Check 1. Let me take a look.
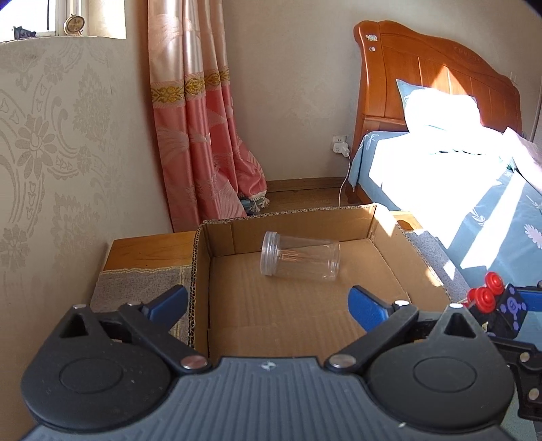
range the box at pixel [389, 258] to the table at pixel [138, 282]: 13.8 in
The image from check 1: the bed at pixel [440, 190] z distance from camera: 28.8 in
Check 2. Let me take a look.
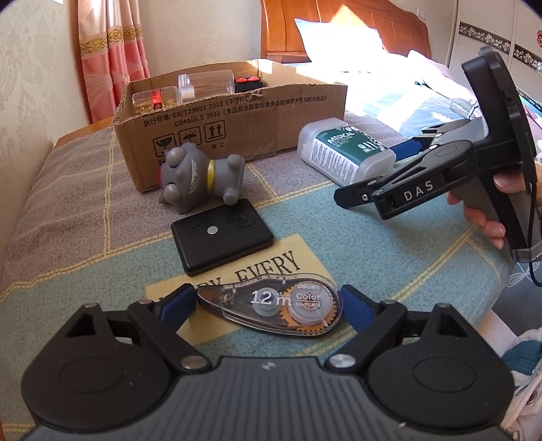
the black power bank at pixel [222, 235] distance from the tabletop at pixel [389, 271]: 5.0 in
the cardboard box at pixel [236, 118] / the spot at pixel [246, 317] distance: 7.0 in
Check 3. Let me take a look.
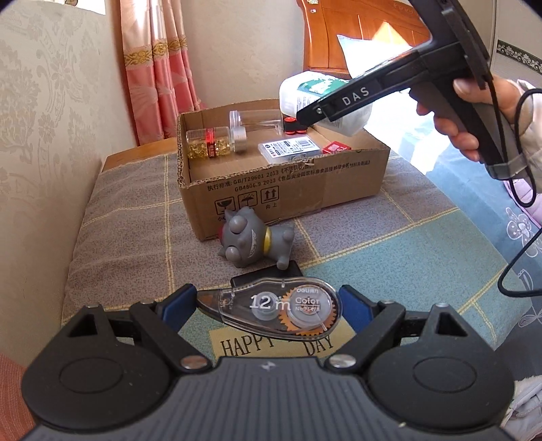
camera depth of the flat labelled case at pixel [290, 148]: 14.6 in
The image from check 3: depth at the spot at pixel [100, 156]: 17.6 in
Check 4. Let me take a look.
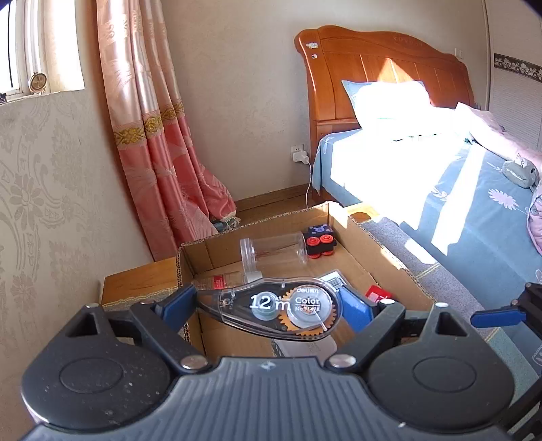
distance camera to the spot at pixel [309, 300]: 5.3 in
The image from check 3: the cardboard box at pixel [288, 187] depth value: 10.5 in
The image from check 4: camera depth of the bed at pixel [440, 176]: 31.9 in
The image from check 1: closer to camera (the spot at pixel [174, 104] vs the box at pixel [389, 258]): the box at pixel [389, 258]
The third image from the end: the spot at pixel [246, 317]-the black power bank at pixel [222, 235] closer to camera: the spot at pixel [246, 317]
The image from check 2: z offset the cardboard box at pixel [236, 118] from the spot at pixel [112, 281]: 2.5 in
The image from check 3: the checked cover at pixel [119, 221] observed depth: 11.7 in
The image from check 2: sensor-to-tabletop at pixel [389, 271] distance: 6.7 in
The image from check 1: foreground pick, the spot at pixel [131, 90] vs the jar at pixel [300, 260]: the jar at pixel [300, 260]
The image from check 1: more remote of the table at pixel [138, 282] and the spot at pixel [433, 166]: the spot at pixel [433, 166]
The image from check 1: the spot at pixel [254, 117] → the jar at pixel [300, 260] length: 43.9 in
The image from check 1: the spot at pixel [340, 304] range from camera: 11.1 in
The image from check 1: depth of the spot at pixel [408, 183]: 35.1 in
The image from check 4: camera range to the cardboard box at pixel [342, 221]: 15.1 in
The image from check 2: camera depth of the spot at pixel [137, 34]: 28.3 in
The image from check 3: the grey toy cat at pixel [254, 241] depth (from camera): 9.0 in
